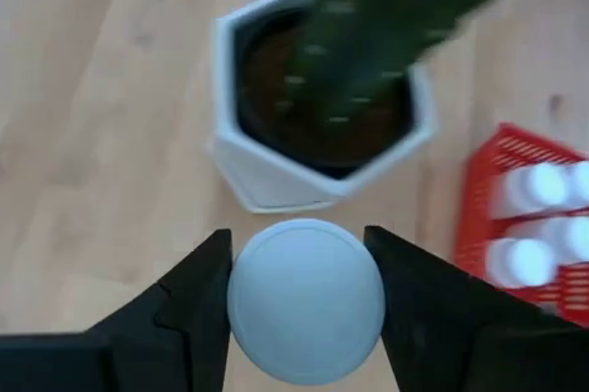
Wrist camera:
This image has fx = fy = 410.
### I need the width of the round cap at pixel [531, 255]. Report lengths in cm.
3.7

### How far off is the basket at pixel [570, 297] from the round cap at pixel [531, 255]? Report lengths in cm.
7.8

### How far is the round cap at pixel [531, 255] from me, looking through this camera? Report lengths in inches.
12.2

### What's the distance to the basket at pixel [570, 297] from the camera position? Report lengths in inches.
13.5

